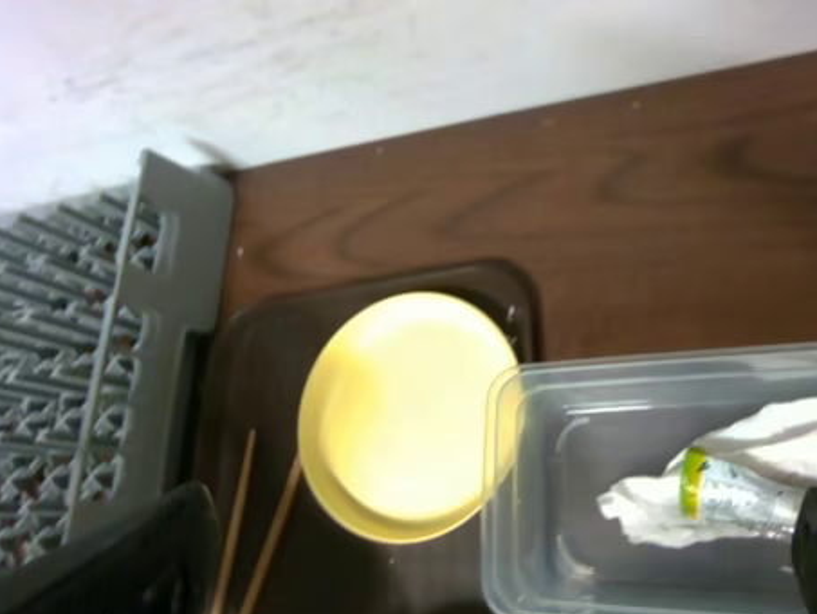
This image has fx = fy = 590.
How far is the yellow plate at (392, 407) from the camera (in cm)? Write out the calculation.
True size: about 18.8 cm
Edges: (370, 538), (429, 293)
Apparent size = sqrt((429 - 370)^2 + (538 - 293)^2) = 252 px
Distance from the camera = focal length * true size / apparent size = 590 * 18.8 / 252 = 44.0 cm
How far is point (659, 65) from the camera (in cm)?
46.3
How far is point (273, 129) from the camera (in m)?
0.54
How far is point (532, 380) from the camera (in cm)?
33.7
